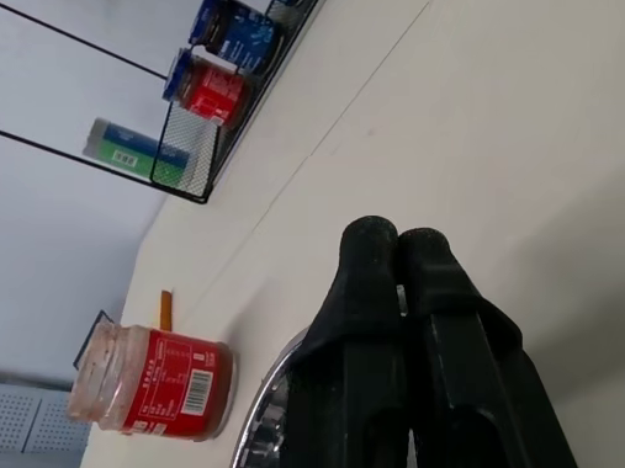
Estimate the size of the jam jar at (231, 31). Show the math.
Physical size ≈ 7.7 cm
Opposite edges: (197, 13), (274, 53)
Size in the image = √((274 - 197)² + (53 - 13)²) = 87 px
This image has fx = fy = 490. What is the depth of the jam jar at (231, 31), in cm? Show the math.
Depth = focal length · physical size / size in the image = 490 · 7.7 / 87 = 43.4 cm
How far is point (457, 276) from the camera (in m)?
0.074
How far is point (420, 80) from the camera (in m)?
0.214
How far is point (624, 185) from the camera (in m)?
0.111
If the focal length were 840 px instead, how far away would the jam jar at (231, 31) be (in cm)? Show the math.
Depth = focal length · physical size / size in the image = 840 · 7.7 / 87 = 74.3 cm
